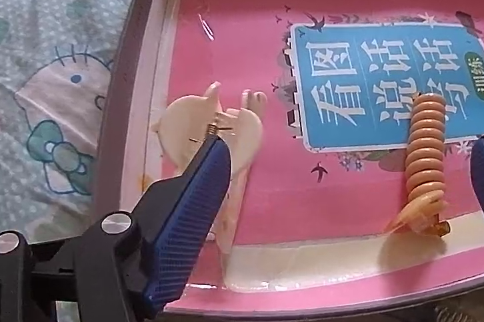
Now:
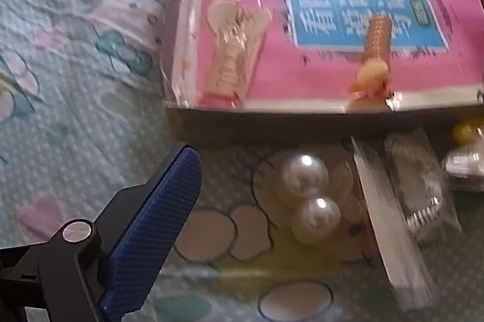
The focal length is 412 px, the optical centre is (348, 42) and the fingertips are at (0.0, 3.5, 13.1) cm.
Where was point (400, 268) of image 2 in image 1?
out of view
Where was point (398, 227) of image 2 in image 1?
out of view
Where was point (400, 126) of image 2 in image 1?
[458, 291]
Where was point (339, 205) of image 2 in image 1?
out of view
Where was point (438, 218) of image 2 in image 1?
out of view
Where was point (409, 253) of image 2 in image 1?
out of view
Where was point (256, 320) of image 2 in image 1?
out of view
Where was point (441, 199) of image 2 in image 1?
out of view
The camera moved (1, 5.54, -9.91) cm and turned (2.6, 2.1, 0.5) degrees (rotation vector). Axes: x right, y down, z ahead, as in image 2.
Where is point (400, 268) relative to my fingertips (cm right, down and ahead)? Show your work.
Same point in image 1: out of view, so can't triangulate
Estimated depth ~ 16.0 cm
Right of the camera ~ 2.3 cm
Down from the camera ~ 10.0 cm
Offset = (right, down, depth) - fingertips = (2.3, 10.0, 16.0) - (0.0, 3.5, 13.1) = (2.3, 6.5, 2.9) cm
Would the fingertips close on that exact spot? no
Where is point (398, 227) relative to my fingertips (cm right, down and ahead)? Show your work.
Same point in image 1: out of view, so can't triangulate
Estimated depth ~ 18.0 cm
Right of the camera ~ 2.4 cm
Down from the camera ~ 8.8 cm
Offset = (right, down, depth) - fingertips = (2.4, 8.8, 18.0) - (0.0, 3.5, 13.1) = (2.4, 5.3, 4.9) cm
Would the fingertips close on that exact spot? no
